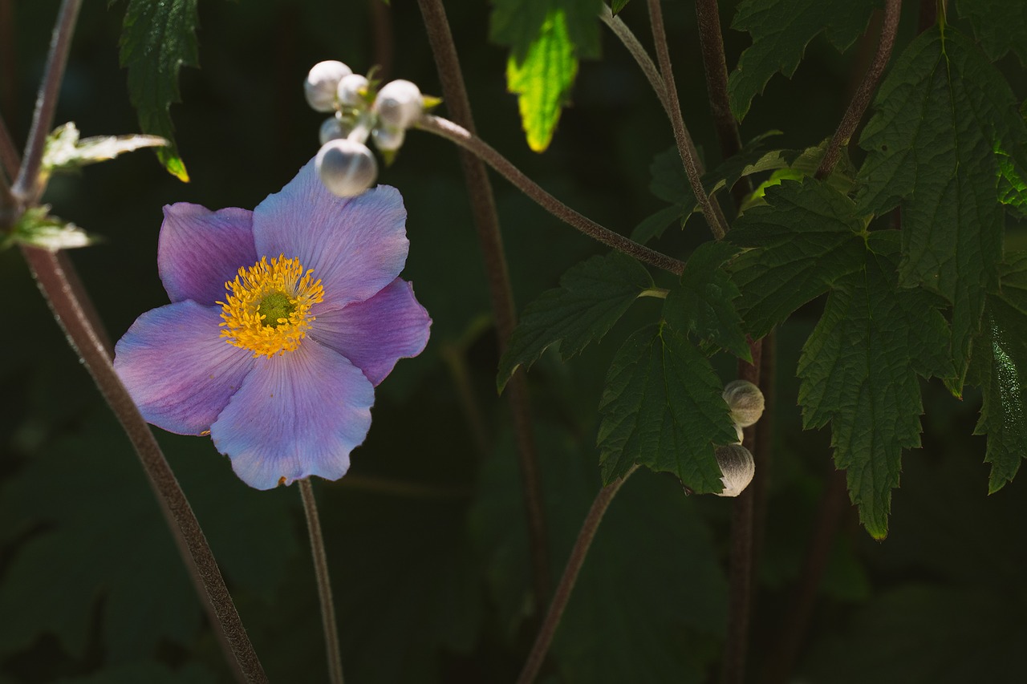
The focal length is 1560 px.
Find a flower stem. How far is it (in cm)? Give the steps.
Location: (545, 196)
Edges: (424, 116), (680, 274)
Apparent size = sqrt((680 - 424)^2 + (274 - 116)^2) = 301 px
True size ≈ 5.3 cm
Depth = focal length * true size / apparent size = 1560 * 5.3 / 301 = 27.5 cm
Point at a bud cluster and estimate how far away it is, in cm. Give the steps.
Location: (358, 123)
Edges: (347, 196), (365, 76)
Apparent size = sqrt((365 - 347)^2 + (196 - 76)^2) = 121 px
True size ≈ 1.9 cm
Depth = focal length * true size / apparent size = 1560 * 1.9 / 121 = 24.5 cm
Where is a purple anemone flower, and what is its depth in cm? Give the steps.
Location: (278, 328)
Edges: (191, 432), (388, 189)
Apparent size = sqrt((388 - 191)^2 + (432 - 189)^2) = 313 px
True size ≈ 6.0 cm
Depth = focal length * true size / apparent size = 1560 * 6.0 / 313 = 29.9 cm
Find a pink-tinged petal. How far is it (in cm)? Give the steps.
Location: (295, 417)
Edges: (231, 458), (363, 376)
Apparent size = sqrt((363 - 231)^2 + (458 - 376)^2) = 155 px
True size ≈ 2.9 cm
Depth = focal length * true size / apparent size = 1560 * 2.9 / 155 = 29.2 cm
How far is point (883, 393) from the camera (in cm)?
27.2
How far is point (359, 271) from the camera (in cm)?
29.6
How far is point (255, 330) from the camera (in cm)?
30.1
